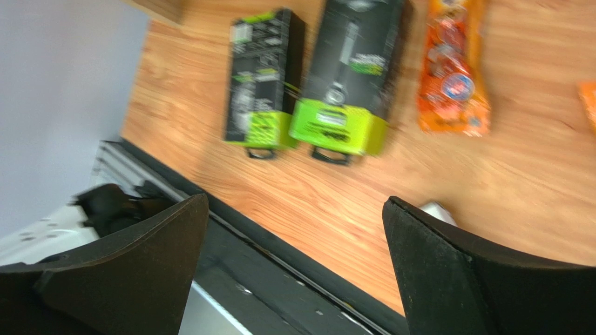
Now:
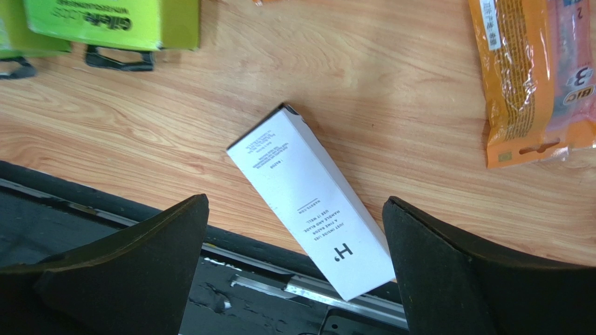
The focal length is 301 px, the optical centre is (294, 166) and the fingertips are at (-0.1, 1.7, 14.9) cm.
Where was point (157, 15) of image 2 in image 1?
[364, 135]
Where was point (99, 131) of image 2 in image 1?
[296, 199]
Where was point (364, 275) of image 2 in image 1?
out of view
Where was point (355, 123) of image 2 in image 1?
[492, 225]
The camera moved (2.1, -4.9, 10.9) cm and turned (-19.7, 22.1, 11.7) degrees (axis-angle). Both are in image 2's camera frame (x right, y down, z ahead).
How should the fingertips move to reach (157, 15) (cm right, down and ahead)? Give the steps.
Match in image 1: (364, 135)
Lens distortion: small
Without the rotation = (364, 135) rotated by (19.7, -22.1, -11.7) degrees = (227, 19)
Disparity in x = 227 - 157 = 70 px
Pixels from centre = 227 - 294 = -67 px
Depth = (focal length * move right - pixels from centre * move ahead) / disparity = (301 * 2.1 - (-67) * 10.9) / 70 = (632.1 - (-730.3)) / 70 = 1362.4 / 70 = 19.5 cm
Right of the camera: about -8.9 cm
Down from the camera: about -10.0 cm
Offset = (right, down, depth) - fingertips = (-8.9, -10.0, 19.5) - (-0.1, 1.7, 14.9) = (-8.8, -11.7, 4.6) cm
Between the fingers? no
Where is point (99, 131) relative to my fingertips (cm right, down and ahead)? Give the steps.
Match in image 1: (296, 199)
Lens distortion: small
Without the rotation = (296, 199) rotated by (19.7, -22.1, -11.7) degrees = (169, 104)
Disparity in x = 169 - 99 = 70 px
Pixels from centre = 169 - 294 = -125 px
Depth = (focal length * move right - pixels from centre * move ahead) / disparity = (301 * 2.1 - (-125) * 10.9) / 70 = (632.1 - (-1362.5)) / 70 = 1994.6 / 70 = 28.5 cm
Right of the camera: about -18.7 cm
Down from the camera: about -3.3 cm
Offset = (right, down, depth) - fingertips = (-18.7, -3.3, 28.5) - (-0.1, 1.7, 14.9) = (-18.6, -5.0, 13.6) cm
Between the fingers? no
